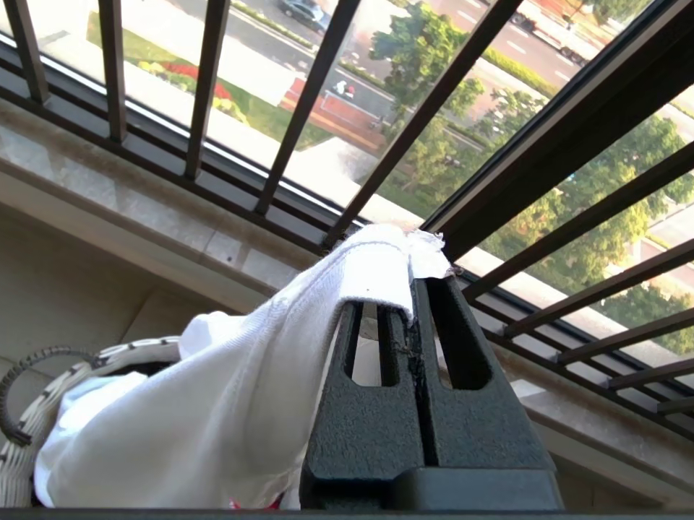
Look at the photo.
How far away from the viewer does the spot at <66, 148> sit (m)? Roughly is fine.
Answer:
0.63 meters.
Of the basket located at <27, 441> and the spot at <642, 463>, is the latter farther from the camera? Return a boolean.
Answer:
True
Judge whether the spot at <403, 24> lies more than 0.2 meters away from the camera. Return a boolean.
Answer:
True
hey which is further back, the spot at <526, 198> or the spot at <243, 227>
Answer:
The spot at <243, 227>.
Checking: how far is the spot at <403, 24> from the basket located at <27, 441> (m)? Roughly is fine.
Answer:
0.58 meters.
